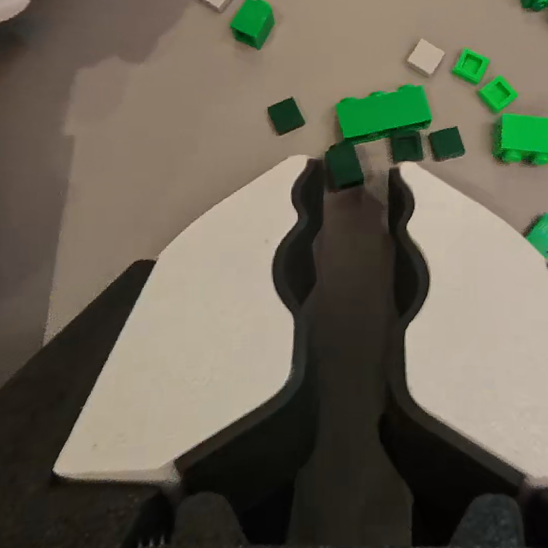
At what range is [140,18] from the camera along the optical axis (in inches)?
6.18

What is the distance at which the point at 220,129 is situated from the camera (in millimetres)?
152

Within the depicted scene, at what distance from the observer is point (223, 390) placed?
0.076 metres

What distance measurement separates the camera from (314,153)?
149 mm

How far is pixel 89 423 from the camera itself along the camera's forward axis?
0.243 ft

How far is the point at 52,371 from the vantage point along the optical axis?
0.268 ft

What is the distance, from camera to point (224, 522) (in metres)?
0.062

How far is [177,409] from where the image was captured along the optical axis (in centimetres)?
7.4

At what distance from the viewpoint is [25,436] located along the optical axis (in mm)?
74
